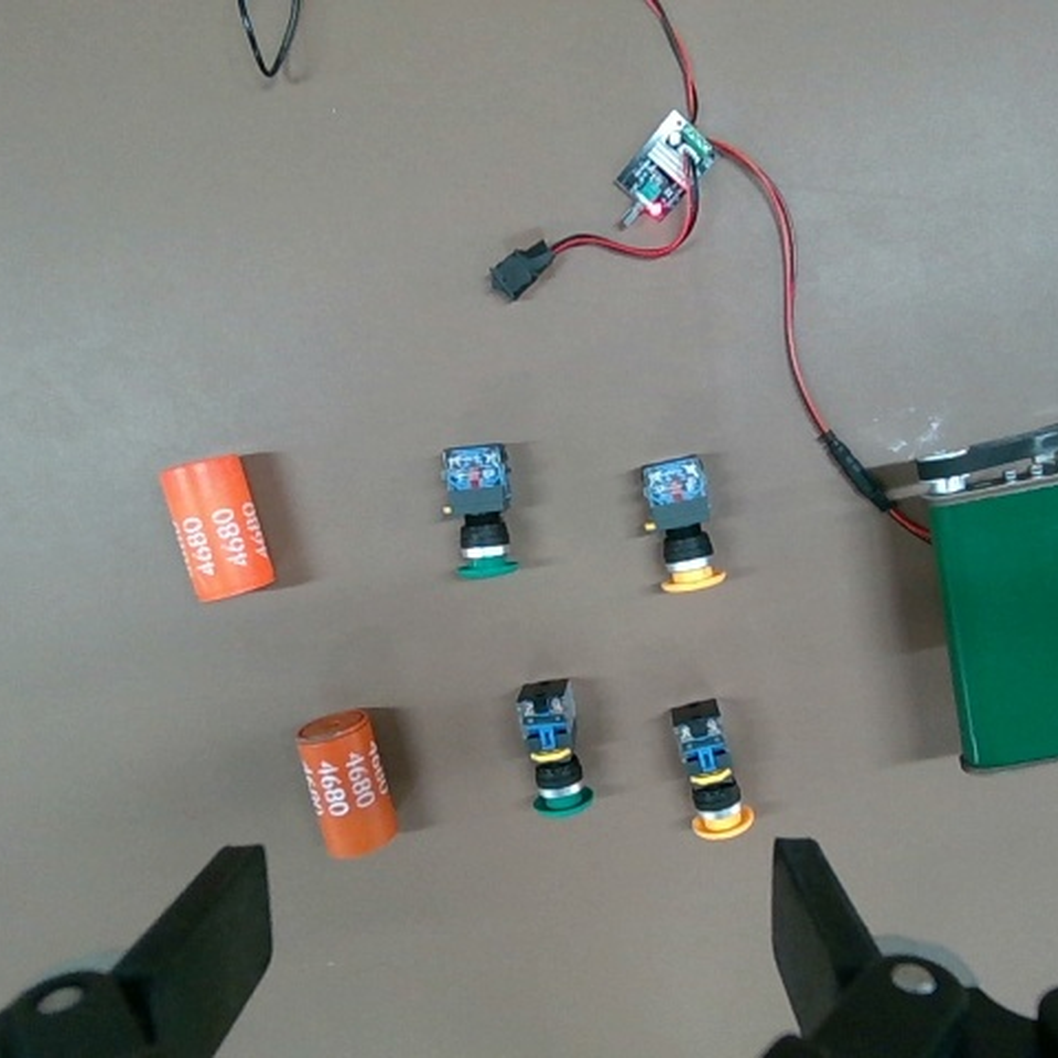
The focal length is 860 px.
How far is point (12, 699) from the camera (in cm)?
55.8
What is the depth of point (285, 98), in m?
0.493
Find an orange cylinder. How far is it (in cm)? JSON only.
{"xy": [208, 490], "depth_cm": 49.4}
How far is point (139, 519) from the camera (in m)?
0.537
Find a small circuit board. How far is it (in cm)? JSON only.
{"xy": [677, 153], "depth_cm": 48.0}
